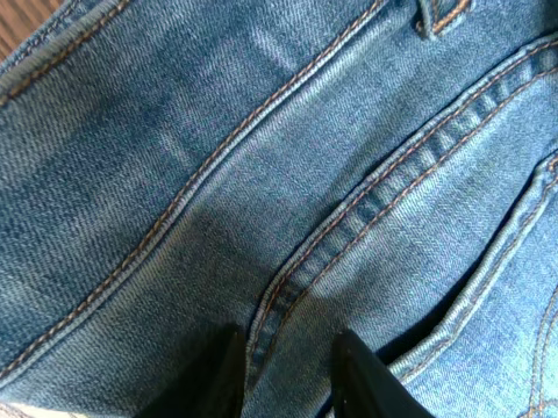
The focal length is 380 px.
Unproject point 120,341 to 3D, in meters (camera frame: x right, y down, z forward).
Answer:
(-0.037, 0.031, 0.090)

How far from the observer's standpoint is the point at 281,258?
97 mm

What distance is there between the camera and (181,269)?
0.301 feet

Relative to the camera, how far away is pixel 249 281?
0.096 metres

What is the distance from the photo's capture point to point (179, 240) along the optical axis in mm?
91

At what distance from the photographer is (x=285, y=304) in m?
0.098

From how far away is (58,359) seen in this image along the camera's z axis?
87 mm

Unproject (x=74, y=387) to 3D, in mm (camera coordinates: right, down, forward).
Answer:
(-47, 41, 88)

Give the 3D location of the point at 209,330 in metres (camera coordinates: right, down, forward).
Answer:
(-0.017, 0.030, 0.095)

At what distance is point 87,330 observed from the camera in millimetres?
88

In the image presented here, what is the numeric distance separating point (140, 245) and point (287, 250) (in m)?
0.036

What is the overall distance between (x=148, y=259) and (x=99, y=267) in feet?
0.036

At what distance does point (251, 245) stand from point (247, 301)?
14 millimetres

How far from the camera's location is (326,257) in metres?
0.099

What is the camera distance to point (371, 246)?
100 millimetres

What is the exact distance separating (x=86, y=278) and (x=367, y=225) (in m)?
0.070
